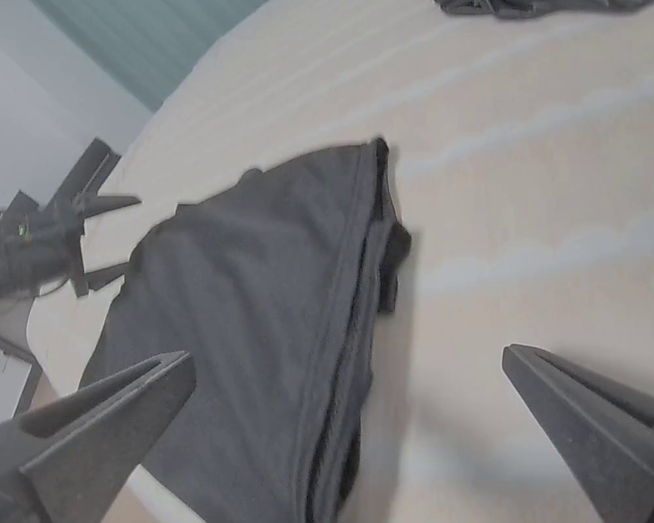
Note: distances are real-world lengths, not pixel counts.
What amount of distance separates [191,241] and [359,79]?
218 mm

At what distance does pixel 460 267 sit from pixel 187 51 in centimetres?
230.9

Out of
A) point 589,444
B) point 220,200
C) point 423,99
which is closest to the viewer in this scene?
point 589,444

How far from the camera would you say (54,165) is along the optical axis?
6.953 ft

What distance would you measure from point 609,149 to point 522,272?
7.3cm

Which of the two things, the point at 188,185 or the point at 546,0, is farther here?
the point at 188,185

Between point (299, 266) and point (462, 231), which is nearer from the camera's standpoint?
point (462, 231)

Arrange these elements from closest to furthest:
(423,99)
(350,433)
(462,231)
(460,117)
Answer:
(350,433), (462,231), (460,117), (423,99)

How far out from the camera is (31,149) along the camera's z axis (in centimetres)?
196.9

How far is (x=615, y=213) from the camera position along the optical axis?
0.363 feet

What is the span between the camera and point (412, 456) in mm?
126

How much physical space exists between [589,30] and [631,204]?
13.3 cm

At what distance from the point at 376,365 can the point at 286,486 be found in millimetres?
66

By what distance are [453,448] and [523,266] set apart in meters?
0.08

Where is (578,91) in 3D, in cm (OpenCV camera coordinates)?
(13.7, -8.5, 13.9)

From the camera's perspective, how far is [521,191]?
5.66 inches

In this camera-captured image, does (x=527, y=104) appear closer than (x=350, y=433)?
No

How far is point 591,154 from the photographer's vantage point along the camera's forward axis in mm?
125

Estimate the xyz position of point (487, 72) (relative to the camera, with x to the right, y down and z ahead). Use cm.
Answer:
(10.9, -12.2, 18.8)

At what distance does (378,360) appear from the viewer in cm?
15.5

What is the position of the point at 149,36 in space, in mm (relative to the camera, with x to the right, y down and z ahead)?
(-1178, -1379, 1712)

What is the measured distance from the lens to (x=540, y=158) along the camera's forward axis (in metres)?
0.14

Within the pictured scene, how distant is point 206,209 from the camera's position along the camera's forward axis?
0.30m
